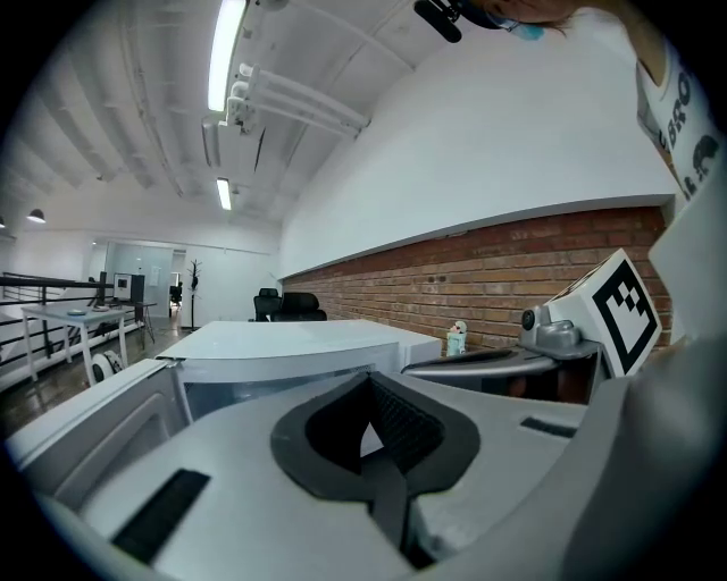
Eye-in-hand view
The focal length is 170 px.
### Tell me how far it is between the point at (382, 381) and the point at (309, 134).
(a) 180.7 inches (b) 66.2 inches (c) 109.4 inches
(c) 109.4 inches

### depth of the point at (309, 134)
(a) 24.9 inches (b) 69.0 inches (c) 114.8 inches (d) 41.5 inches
(b) 69.0 inches

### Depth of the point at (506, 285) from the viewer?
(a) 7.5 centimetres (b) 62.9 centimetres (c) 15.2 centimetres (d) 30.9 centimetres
(b) 62.9 centimetres

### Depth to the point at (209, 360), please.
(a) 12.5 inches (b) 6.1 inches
(b) 6.1 inches

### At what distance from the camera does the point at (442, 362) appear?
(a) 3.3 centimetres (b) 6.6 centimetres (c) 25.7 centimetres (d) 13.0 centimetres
(d) 13.0 centimetres

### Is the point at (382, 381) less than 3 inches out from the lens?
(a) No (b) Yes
(a) No

